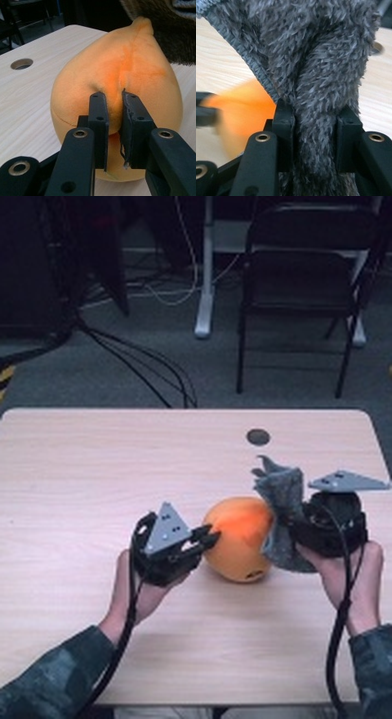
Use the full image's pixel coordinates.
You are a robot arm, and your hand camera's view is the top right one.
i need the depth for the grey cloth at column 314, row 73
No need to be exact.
Looks like 80 millimeters.
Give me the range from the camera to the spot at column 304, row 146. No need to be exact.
Estimated at 81 millimeters.
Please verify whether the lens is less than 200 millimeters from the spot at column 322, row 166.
yes
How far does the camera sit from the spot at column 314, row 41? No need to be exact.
About 80 millimeters.
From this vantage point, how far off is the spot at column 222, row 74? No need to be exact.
Estimated at 379 millimeters.
